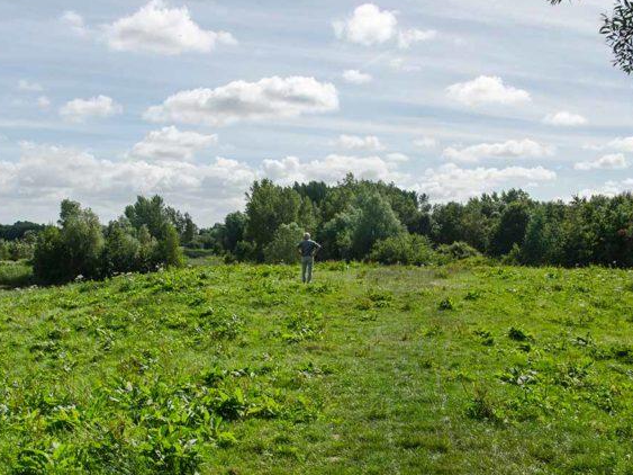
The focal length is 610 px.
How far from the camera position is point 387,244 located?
68.6m

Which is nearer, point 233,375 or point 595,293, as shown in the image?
point 233,375

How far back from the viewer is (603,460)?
28.6 ft

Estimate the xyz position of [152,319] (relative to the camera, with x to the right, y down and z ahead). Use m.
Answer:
(-5.69, 2.82, 21.15)

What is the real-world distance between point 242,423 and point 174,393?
1904 millimetres

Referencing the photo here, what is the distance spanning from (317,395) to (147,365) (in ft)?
16.5

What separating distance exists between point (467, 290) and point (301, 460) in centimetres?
1806

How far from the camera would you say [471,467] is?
8.79 m

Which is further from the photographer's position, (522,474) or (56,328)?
(56,328)

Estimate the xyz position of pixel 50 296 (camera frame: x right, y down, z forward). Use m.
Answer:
(-12.26, 2.71, 28.02)

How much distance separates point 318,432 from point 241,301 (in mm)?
13541

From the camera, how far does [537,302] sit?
2356 cm

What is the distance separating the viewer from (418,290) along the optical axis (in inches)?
1037

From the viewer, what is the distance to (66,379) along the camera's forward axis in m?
14.4

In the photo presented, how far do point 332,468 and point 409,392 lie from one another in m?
4.00

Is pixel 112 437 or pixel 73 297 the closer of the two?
pixel 112 437

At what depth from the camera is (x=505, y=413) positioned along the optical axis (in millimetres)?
10968

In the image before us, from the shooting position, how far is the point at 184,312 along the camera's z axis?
21784mm

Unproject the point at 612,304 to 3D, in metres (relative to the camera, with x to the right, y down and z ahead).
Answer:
(11.24, 2.55, 23.54)

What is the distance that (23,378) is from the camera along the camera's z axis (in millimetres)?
14566

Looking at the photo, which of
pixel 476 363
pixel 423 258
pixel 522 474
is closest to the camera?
pixel 522 474

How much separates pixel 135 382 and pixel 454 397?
6678 millimetres

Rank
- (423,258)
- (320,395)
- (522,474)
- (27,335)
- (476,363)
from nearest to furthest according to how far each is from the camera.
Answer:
(522,474) → (320,395) → (476,363) → (27,335) → (423,258)
